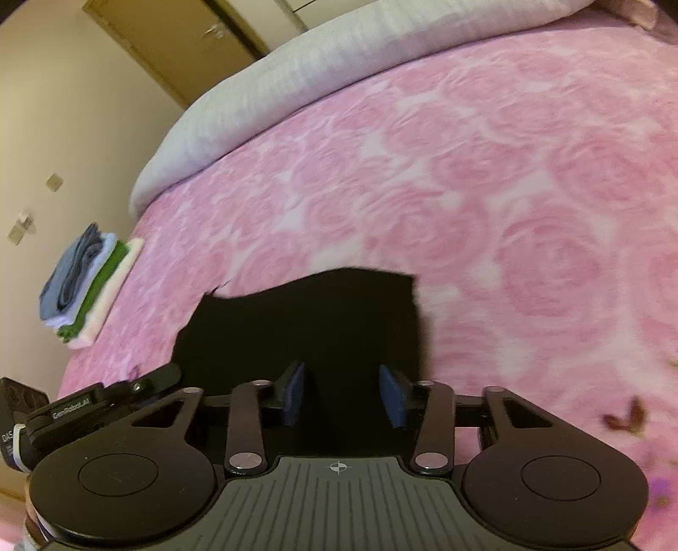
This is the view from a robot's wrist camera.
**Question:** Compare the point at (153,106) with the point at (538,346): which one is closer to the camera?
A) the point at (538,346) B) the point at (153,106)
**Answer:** A

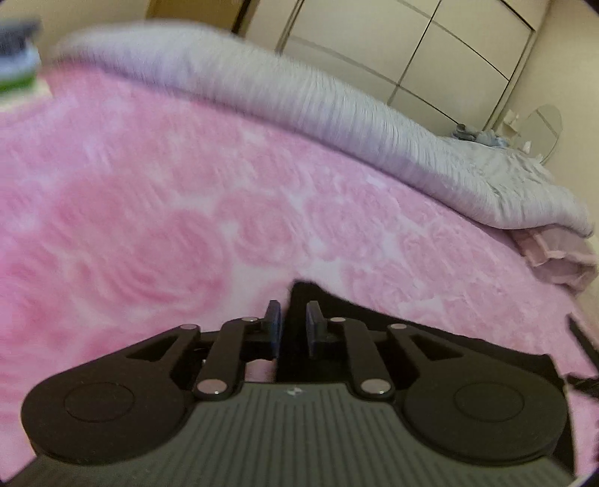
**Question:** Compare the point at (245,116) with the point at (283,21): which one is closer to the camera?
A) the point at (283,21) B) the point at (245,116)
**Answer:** B

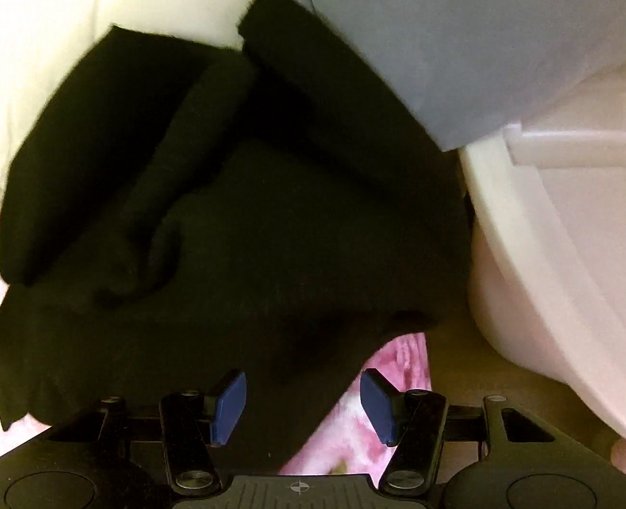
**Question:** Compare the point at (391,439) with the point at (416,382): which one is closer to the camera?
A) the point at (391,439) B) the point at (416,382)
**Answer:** A

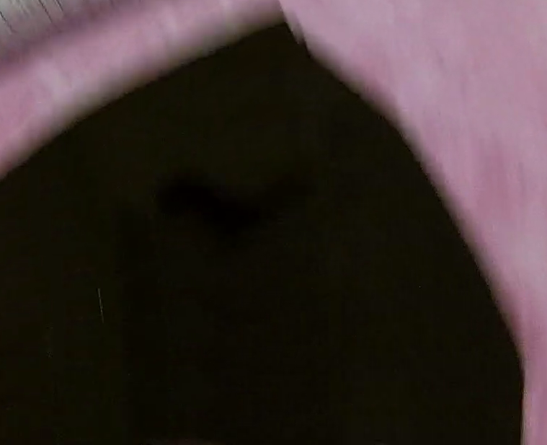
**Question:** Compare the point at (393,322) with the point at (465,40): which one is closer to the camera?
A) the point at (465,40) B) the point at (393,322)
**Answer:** B

